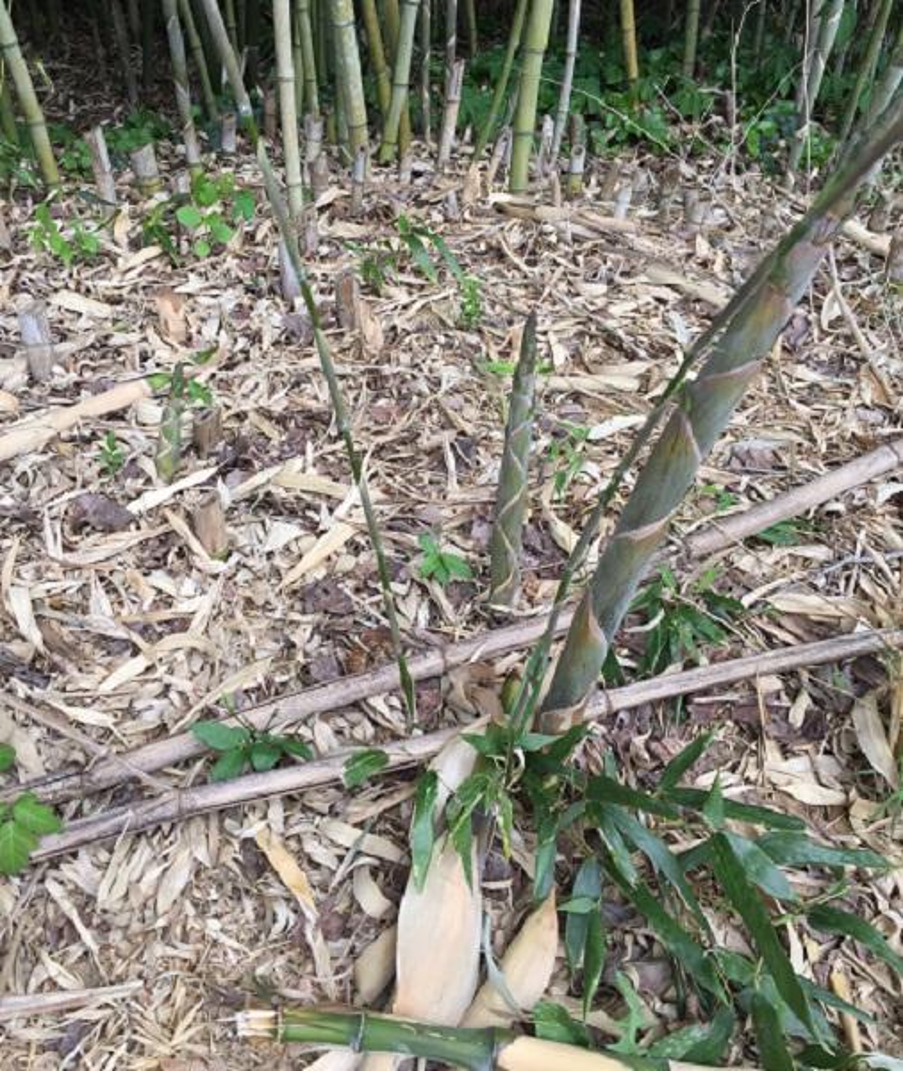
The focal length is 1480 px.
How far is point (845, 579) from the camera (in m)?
1.739
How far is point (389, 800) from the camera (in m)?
1.523
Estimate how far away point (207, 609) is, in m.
1.673
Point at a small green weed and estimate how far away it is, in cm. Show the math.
Position in the image: (245, 748)
Endpoints: (191, 734), (313, 755)
Span in the image = √((313 − 191)² + (755 − 734)²) = 124 px
Real span ≈ 12.5 cm
Depth = focal length × real span ÷ span in the image = 1480 × 12.5 ÷ 124 = 149.2 cm
